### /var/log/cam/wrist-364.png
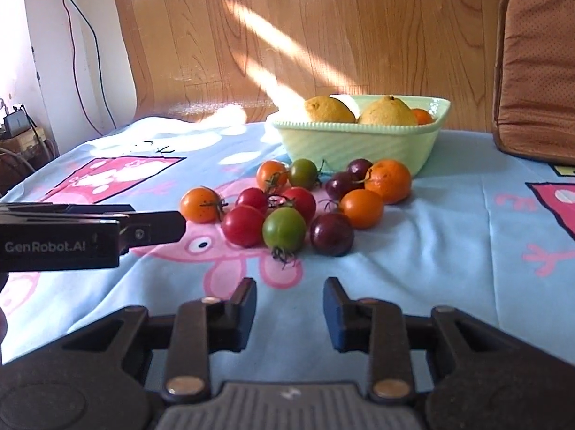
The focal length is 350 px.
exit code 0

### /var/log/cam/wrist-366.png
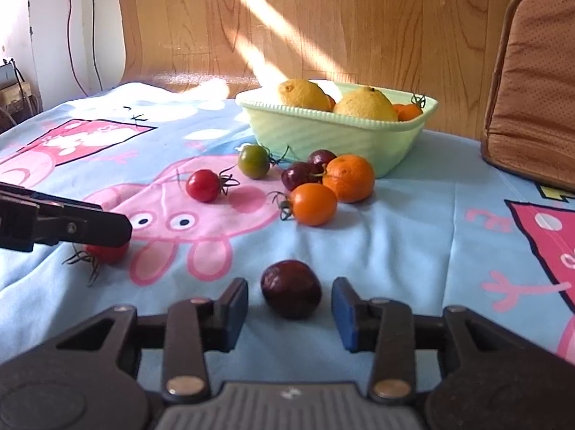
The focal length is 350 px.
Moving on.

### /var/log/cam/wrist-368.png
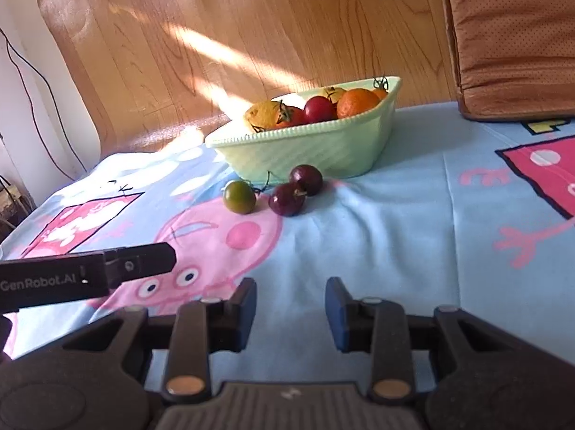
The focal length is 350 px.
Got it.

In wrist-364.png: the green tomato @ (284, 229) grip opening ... 31 millimeters
